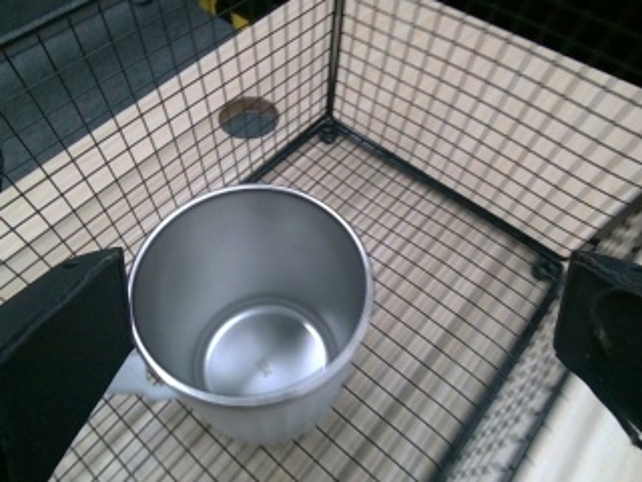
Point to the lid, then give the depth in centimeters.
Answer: No lid in view, so I can't say.
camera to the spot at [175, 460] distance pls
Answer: 21.7 cm.
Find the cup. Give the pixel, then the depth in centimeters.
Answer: [253, 310], 25.7 cm
